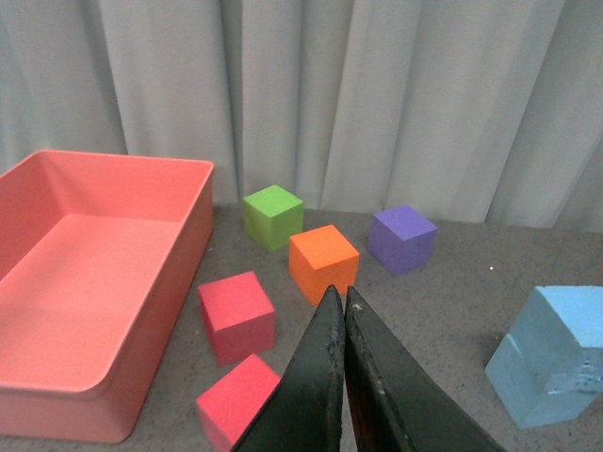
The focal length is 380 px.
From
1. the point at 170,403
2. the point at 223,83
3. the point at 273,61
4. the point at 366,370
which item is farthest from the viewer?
the point at 223,83

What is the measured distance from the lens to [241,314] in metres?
0.349

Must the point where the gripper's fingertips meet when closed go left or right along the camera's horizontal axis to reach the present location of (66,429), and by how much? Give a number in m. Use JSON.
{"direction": "left", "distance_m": 0.190}

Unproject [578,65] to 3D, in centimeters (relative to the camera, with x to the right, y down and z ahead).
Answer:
(34.7, -20.8, 46.7)

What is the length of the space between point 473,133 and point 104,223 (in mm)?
539

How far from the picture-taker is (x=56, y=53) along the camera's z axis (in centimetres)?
48.9

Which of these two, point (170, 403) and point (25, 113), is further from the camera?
point (25, 113)

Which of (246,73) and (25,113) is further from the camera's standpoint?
(25,113)

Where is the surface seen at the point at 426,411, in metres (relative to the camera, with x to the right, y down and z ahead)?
(0.020, 0.029, 0.061)

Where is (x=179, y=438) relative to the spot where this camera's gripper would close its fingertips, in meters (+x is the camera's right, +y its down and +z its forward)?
(-0.112, 0.155, 0.211)

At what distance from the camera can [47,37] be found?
1.564 feet

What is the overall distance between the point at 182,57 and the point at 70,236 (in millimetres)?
290

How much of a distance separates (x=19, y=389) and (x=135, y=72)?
41.3 centimetres

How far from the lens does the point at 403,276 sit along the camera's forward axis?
1.618 feet

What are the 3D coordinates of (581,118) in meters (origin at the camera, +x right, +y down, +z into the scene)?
(0.372, -0.150, 0.493)

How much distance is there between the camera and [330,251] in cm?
42.9

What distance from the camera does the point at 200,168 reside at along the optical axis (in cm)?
50.4

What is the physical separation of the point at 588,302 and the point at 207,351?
0.342 meters

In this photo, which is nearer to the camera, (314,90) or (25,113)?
(314,90)

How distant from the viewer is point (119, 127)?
571 millimetres

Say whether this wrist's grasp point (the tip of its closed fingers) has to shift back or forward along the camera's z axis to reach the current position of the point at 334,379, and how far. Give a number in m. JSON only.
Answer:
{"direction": "back", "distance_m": 0.035}

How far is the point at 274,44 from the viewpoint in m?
0.449

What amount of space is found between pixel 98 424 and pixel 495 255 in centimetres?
51.8

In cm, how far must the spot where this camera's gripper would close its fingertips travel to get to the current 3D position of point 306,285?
33.9

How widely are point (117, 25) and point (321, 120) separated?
0.287m

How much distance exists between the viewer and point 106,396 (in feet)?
0.847

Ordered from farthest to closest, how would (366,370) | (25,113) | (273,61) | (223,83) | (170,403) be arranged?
(25,113), (223,83), (273,61), (170,403), (366,370)
